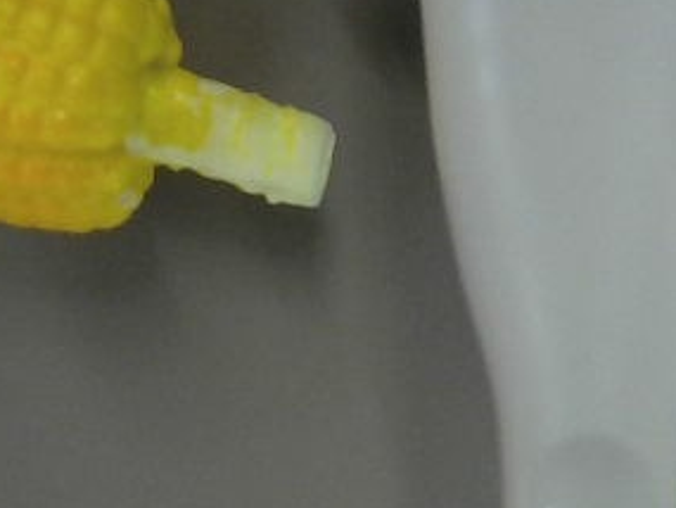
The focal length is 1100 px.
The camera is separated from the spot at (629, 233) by 12.6 centimetres.
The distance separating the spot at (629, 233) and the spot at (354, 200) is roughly 10.7 centimetres.
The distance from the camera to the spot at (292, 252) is 23.3 centimetres.
